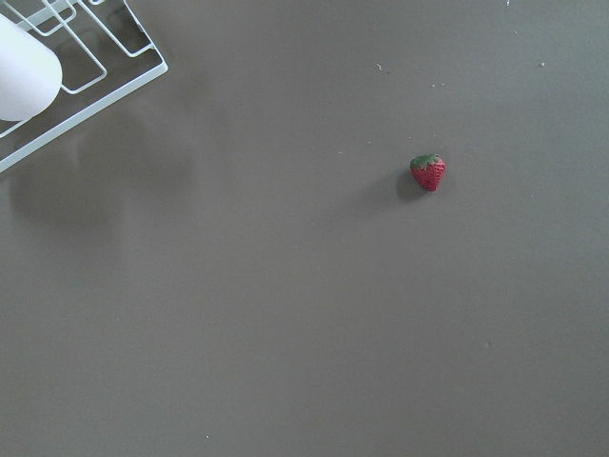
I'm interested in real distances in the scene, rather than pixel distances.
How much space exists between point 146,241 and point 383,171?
247mm

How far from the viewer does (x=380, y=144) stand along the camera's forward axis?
0.456 metres

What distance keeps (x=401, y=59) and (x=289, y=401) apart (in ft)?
1.201

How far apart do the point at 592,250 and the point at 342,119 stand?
0.282 meters

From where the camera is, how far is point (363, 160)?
1.485ft

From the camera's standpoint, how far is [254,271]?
1.416 ft

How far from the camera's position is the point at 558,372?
0.415 m

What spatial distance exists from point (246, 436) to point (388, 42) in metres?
0.423

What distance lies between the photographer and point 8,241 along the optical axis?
43.7 centimetres

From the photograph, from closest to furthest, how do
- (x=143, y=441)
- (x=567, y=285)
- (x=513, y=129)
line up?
1. (x=143, y=441)
2. (x=567, y=285)
3. (x=513, y=129)

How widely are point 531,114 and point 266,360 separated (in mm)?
368

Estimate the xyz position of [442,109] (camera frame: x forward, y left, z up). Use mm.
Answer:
(463, -144, 127)

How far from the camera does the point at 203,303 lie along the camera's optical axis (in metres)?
0.426

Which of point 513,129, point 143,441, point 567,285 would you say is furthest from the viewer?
point 513,129

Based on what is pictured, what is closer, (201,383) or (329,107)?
(201,383)

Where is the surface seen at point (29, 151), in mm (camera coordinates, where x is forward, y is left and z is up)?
(451, 281, 81)

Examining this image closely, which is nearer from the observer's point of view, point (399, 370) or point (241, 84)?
point (399, 370)

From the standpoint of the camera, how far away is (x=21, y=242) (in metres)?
0.436

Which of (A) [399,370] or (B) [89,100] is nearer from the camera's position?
(A) [399,370]

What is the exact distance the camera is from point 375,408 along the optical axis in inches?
16.10

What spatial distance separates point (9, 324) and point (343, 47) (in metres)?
0.437

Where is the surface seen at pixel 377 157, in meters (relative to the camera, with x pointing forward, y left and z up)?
(0.453, -0.074, 0.075)

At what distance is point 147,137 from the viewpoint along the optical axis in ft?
1.498
